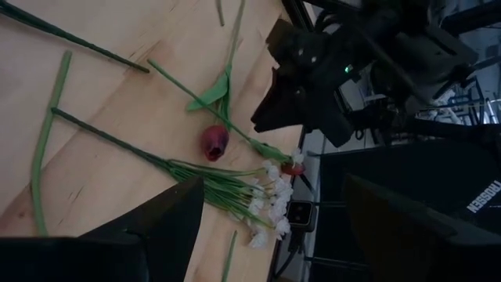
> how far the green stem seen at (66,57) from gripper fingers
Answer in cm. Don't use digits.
Twenty-one centimetres
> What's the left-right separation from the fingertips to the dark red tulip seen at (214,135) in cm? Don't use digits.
Five centimetres left
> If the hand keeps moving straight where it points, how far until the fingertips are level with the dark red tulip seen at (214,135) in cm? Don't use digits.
Nineteen centimetres
